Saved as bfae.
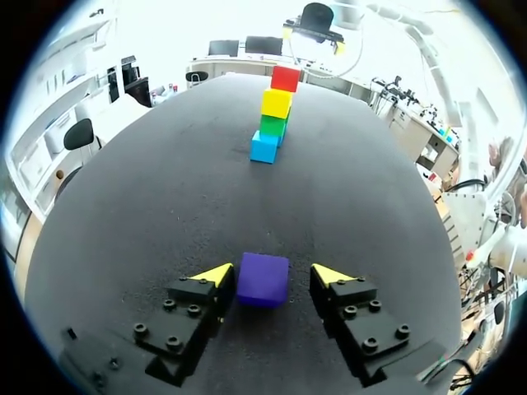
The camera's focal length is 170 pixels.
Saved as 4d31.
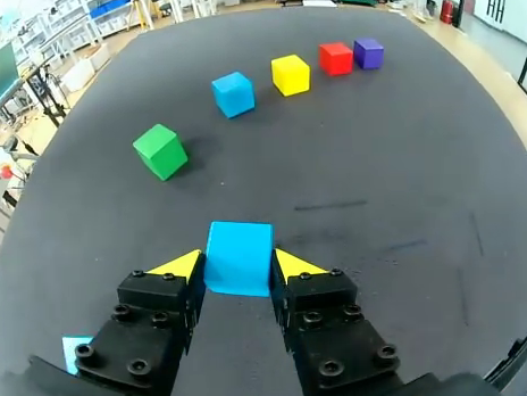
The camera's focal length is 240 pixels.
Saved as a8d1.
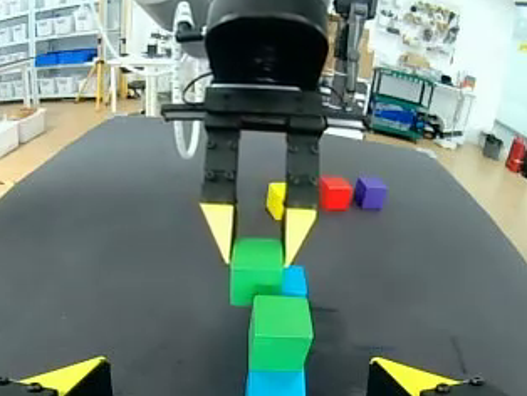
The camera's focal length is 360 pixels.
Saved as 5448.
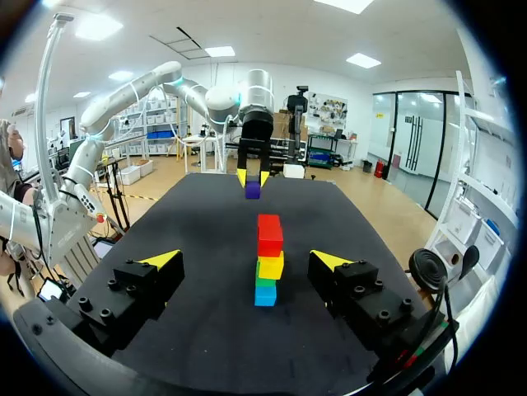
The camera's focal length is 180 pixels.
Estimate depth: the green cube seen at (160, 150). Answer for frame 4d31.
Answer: ~6.7 inches
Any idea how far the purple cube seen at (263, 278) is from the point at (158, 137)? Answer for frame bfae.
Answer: ~11.3 inches
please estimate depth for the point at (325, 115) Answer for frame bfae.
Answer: ~15.4 inches
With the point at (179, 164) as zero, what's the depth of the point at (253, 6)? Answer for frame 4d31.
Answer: ~98.8 inches
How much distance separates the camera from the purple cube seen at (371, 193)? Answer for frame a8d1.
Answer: ~16.6 inches
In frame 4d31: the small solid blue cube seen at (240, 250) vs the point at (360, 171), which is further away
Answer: the point at (360, 171)
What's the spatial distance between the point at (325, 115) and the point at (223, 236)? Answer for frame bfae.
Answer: ~15.5 inches
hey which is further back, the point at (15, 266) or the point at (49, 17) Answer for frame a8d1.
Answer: the point at (49, 17)
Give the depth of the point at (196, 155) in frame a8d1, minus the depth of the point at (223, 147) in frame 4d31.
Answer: 12.7 inches
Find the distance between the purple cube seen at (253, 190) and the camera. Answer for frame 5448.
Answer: ~14.5 inches
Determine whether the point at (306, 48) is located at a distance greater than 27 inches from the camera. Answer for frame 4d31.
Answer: nope
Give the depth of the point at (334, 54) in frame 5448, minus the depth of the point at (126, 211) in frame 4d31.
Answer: 89.6 inches
